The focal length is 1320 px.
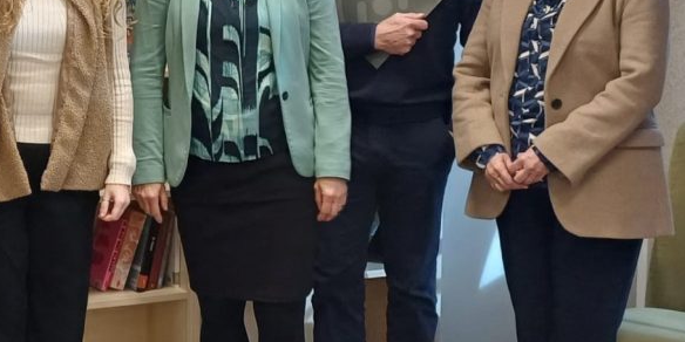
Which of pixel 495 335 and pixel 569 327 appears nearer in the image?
pixel 569 327

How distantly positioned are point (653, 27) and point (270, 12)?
0.82 meters

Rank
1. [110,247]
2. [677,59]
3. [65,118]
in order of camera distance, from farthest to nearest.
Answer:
[677,59], [110,247], [65,118]

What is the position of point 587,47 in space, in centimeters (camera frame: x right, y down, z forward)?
(52, -27, 289)

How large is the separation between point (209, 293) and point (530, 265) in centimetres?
73

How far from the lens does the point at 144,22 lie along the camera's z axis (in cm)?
299

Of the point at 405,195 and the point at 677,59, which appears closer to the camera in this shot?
the point at 405,195

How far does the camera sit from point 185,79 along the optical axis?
2.93 meters

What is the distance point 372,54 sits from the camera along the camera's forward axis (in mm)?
3144

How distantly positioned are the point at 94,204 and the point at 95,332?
0.90 metres

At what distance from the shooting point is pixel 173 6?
116 inches

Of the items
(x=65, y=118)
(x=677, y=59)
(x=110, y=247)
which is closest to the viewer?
(x=65, y=118)

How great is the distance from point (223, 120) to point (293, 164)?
0.19 meters

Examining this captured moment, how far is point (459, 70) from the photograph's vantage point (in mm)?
3087

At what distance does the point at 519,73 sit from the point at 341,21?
0.46 m

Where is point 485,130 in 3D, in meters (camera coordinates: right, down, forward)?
(0.31, -0.09, 2.99)

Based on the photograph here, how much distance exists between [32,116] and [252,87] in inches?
19.4

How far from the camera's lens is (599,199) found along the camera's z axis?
9.54 ft

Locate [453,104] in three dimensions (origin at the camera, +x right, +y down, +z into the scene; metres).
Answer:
(0.25, -0.15, 3.07)

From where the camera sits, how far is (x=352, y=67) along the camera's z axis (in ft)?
10.4

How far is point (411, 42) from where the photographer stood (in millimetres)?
3116

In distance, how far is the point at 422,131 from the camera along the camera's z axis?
3171 millimetres

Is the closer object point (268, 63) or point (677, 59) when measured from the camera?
point (268, 63)
